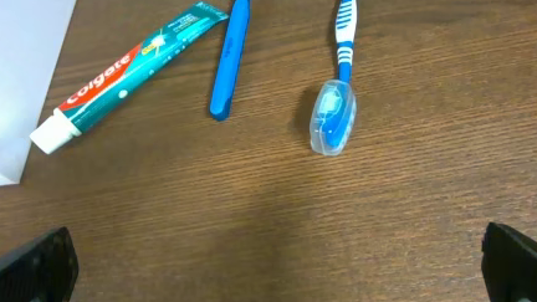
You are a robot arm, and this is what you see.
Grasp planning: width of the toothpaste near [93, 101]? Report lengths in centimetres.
about 2.2 cm
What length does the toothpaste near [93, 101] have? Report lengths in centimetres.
about 14.2 cm
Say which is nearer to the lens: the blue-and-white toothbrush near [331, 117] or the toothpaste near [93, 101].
the blue-and-white toothbrush
